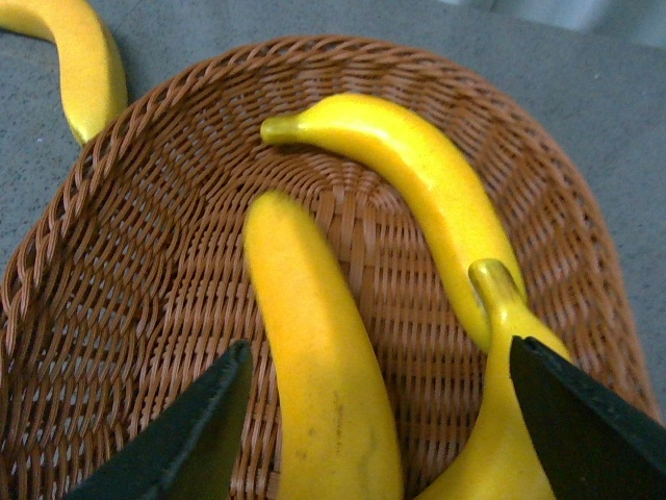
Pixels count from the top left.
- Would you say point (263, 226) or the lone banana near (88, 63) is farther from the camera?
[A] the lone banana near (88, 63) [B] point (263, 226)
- [A] the lone banana near (88, 63)
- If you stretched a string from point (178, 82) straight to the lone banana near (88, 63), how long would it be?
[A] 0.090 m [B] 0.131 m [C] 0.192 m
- [A] 0.090 m
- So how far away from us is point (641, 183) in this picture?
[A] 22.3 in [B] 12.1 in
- [B] 12.1 in
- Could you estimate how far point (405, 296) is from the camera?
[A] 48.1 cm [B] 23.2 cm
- [B] 23.2 cm
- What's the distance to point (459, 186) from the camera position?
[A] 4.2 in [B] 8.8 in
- [B] 8.8 in
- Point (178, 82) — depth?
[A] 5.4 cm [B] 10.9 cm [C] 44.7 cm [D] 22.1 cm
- [D] 22.1 cm
